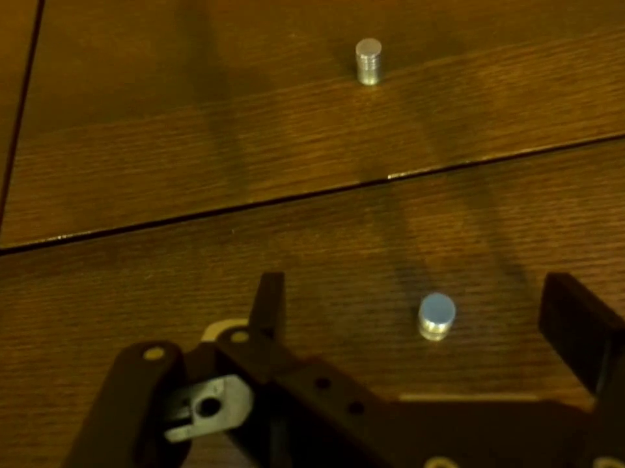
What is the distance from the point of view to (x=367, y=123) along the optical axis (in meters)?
0.231

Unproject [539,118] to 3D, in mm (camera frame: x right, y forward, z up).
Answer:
(106, 220, 54)

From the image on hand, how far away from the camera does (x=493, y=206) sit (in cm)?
20.4

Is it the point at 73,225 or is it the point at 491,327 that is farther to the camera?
the point at 73,225

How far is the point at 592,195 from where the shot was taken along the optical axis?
200mm

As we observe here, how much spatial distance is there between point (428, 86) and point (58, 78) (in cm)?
20.1

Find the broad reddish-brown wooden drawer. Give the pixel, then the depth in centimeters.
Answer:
(355, 253), 20.2 centimeters

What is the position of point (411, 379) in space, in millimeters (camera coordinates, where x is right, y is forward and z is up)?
(37, 177, -54)

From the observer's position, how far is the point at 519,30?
0.807 ft

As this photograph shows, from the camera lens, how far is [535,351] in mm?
176

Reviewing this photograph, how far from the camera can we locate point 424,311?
175mm

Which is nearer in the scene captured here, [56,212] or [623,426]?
[623,426]

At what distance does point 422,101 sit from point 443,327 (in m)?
0.116

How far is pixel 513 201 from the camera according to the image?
20.4 centimetres

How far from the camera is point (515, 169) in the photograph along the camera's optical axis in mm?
210

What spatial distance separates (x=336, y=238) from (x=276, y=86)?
0.094m

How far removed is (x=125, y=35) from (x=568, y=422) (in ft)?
0.949

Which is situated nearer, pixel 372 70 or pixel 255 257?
pixel 255 257
